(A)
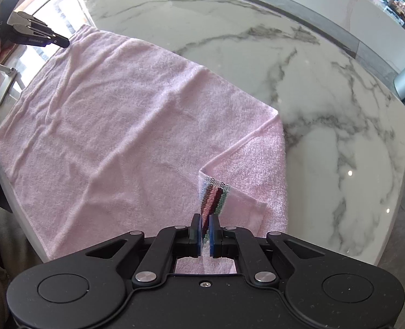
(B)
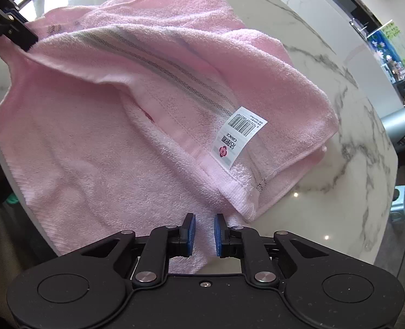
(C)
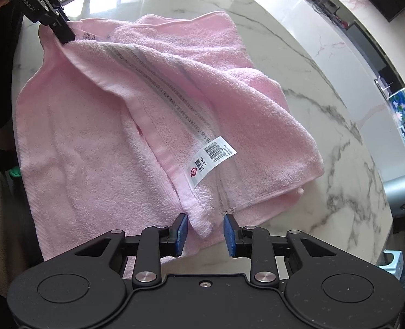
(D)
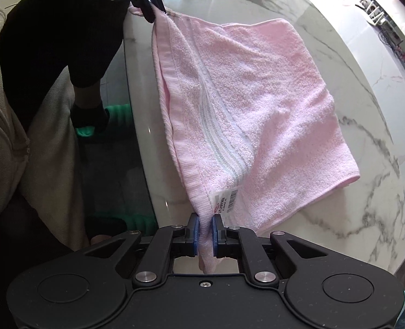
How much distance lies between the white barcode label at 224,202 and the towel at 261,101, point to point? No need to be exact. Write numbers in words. fourteen centimetres
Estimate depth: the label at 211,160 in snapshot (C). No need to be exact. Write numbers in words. fourteen centimetres
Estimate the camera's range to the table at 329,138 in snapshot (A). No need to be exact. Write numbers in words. twenty-three centimetres
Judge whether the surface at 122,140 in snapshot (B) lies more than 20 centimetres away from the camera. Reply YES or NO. NO
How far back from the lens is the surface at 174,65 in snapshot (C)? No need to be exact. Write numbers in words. fifteen centimetres
